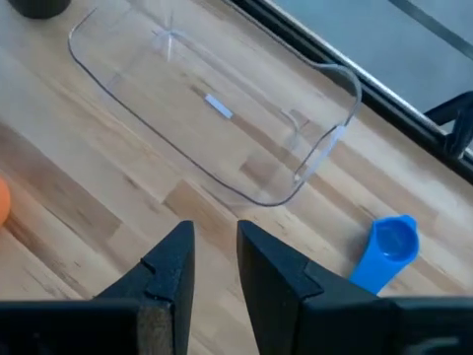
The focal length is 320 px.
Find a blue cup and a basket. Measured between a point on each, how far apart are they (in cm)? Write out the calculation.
Blue cup: at (385, 250), depth ≈ 36.8 cm
Basket: at (212, 108), depth ≈ 40.4 cm
Difference across the image ≈ 26.3 cm
Depth difference = 40.4 - 36.8 = 3.6 cm
Distance = √(difference across the image² + depth difference²) = √(26.3² + 3.6²) = 26.5 cm
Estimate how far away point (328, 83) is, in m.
0.427
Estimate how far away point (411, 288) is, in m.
0.373
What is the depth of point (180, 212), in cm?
37.1
